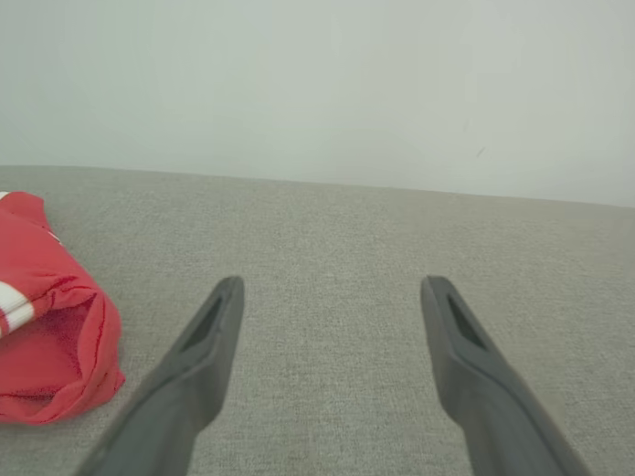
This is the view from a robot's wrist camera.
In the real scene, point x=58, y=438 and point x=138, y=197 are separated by nine inches, point to point.
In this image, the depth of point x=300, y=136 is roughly twenty-three inches.
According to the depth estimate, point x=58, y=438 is seven inches from the camera.
